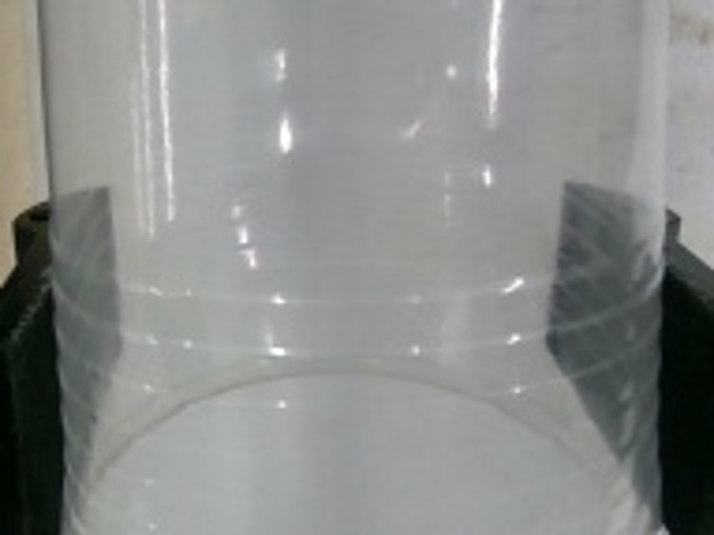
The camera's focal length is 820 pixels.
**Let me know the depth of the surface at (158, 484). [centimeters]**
7.9

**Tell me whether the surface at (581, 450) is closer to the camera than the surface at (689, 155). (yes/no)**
yes

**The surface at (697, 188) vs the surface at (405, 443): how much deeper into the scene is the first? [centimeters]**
14.8

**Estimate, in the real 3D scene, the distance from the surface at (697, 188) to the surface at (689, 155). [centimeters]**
0.9

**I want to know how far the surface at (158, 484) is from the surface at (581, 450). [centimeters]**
4.1

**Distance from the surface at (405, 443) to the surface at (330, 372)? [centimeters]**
1.0

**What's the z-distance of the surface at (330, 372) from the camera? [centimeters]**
7.8

